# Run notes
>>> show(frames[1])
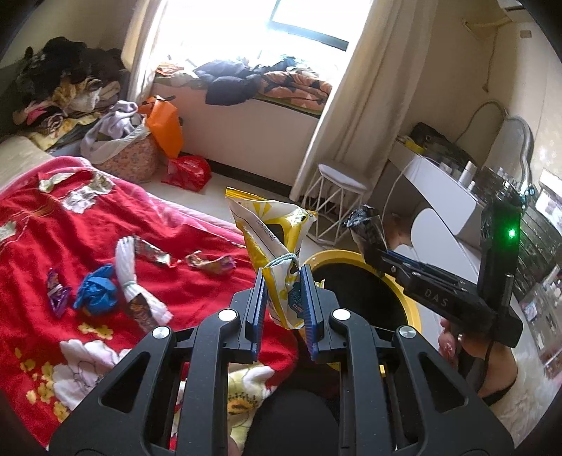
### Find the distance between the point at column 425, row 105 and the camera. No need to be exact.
about 1.05 meters

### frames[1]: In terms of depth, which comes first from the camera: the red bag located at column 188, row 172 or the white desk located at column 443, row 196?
the white desk

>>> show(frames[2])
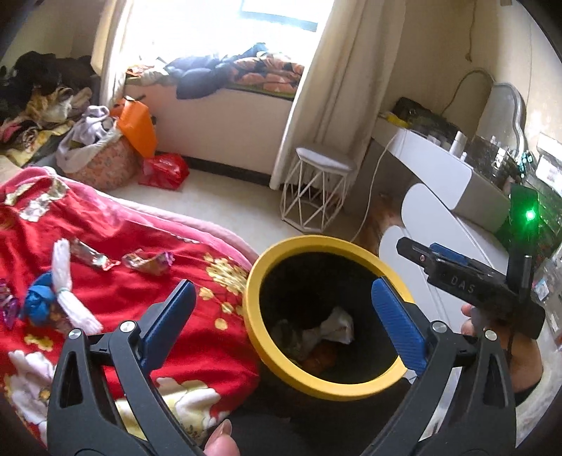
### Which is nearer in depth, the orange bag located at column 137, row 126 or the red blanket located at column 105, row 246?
the red blanket

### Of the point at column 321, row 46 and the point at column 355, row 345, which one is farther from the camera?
the point at column 321, row 46

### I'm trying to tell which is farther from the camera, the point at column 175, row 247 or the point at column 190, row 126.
the point at column 190, row 126

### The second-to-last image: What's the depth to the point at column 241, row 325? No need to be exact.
about 0.08 meters

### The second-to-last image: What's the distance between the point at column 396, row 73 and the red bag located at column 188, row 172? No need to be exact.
about 1.51 meters

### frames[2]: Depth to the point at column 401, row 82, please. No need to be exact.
about 1.00 meters

